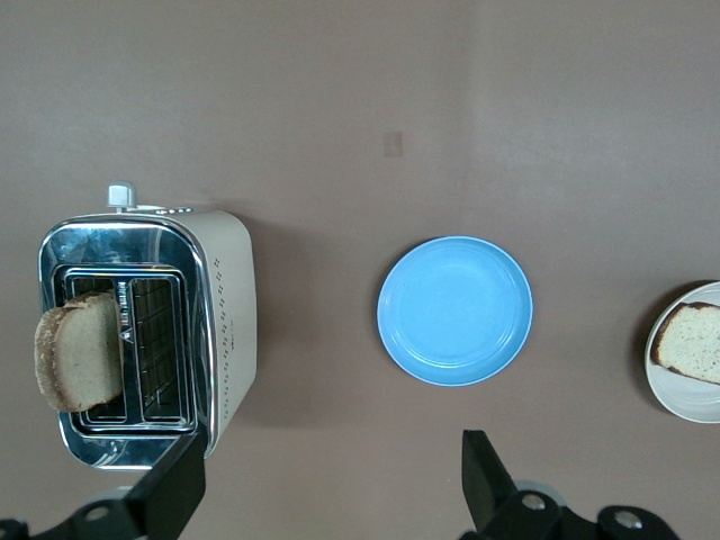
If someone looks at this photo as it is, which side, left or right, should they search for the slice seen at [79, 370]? left
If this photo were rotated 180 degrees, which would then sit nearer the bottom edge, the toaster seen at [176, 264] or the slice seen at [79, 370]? the toaster
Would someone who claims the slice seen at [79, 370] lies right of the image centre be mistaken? yes
